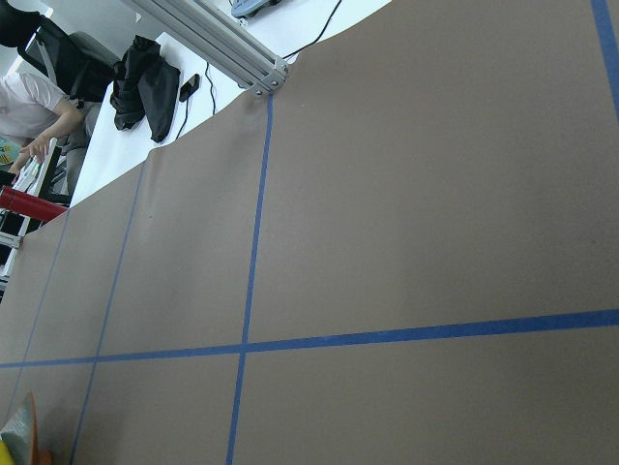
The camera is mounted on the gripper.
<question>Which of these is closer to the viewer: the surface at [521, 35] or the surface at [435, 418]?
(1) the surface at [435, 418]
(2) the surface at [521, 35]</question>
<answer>1</answer>
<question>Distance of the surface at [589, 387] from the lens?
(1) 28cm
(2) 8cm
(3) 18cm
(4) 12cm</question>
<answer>1</answer>
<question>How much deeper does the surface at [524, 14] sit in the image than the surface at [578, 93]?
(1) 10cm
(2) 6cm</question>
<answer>2</answer>
